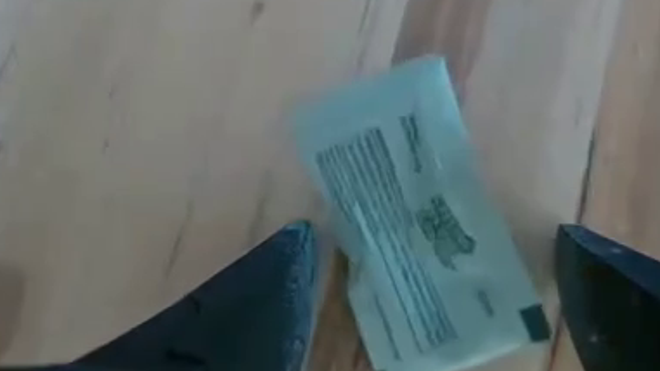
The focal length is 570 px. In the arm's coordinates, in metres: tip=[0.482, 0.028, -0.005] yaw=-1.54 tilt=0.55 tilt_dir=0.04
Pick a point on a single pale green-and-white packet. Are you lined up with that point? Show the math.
Single pale green-and-white packet: at (420, 226)
Where the gripper would land: (440, 245)
Gap right in the picture ≈ -0.004 m
Gap up in the picture ≈ 0.003 m
Picture right, in the arm's axes = (cos(yaw), sin(yaw)) = (cos(-1.54), sin(-1.54)) = (0.031, -1.000)
Picture up, in the arm's axes = (-sin(yaw), cos(yaw)) = (1.000, 0.031)
Move = gap right × picture right + gap up × picture up = -0.004 × (0.031, -1.000) + 0.003 × (1.000, 0.031) = (0.003, 0.004) m
New position = tip + move = (0.482, 0.028) + (0.003, 0.004) = (0.485, 0.032) m
Distance to move = √(0.003² + 0.004²) = 0.005 m
Lined up (within 0.02 m)? 0.005 < 0.02, so yes
